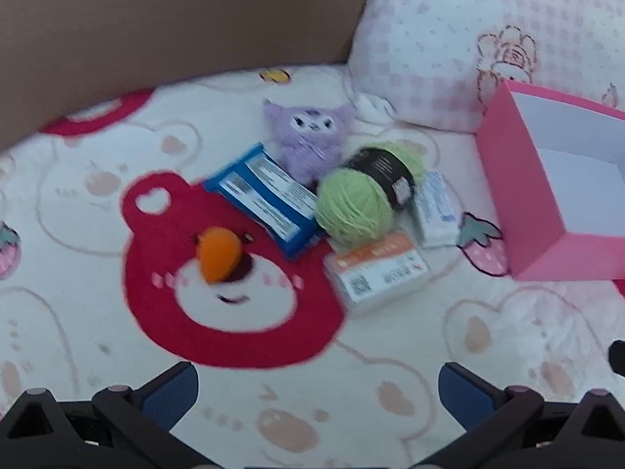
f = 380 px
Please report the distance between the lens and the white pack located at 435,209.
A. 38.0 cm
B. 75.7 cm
A
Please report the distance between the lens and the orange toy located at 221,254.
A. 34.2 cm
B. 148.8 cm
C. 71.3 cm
A
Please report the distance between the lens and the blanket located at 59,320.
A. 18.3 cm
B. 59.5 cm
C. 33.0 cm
C
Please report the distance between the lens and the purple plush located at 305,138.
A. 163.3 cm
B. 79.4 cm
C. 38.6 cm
C
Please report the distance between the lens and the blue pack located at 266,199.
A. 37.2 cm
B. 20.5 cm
A
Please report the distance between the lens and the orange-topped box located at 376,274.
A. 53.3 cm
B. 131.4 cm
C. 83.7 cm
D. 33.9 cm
D
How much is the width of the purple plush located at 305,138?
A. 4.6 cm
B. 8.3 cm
B
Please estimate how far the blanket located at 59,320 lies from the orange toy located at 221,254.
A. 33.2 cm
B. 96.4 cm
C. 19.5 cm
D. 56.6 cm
C
